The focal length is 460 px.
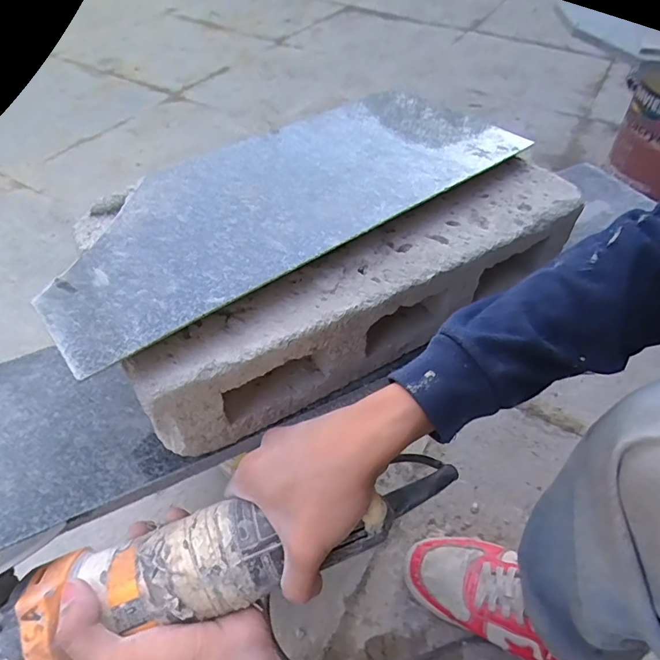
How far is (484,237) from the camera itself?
0.369 metres

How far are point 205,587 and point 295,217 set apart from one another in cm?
24.8

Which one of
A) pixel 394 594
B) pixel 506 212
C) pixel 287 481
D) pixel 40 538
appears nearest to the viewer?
pixel 287 481

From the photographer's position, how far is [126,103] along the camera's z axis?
1.551 m

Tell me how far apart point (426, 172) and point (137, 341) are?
27.3 centimetres

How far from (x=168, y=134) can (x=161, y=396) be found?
4.569ft

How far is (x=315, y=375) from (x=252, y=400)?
0.053 m

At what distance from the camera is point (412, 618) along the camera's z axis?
0.577 m

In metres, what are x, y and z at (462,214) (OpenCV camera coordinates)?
(0.112, -0.097, 0.388)

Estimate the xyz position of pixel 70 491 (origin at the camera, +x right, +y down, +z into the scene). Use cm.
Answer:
(-18.2, 11.3, 32.4)

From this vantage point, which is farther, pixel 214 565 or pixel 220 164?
pixel 220 164

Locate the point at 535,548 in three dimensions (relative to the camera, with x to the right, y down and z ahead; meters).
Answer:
(0.186, 0.198, 0.418)

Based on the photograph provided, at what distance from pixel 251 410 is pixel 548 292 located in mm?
211

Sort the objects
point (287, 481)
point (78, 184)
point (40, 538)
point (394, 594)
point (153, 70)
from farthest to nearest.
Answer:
1. point (153, 70)
2. point (78, 184)
3. point (394, 594)
4. point (40, 538)
5. point (287, 481)

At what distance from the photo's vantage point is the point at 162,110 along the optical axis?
5.006 feet

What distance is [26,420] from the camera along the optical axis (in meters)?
0.361

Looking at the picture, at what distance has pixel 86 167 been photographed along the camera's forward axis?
4.238 ft

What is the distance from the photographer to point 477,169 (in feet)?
1.295

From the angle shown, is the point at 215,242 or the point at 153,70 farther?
the point at 153,70

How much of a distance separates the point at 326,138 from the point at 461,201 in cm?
14.2

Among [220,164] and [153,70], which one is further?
[153,70]

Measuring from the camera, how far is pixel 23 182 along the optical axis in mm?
1207

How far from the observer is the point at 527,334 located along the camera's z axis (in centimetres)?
25.3
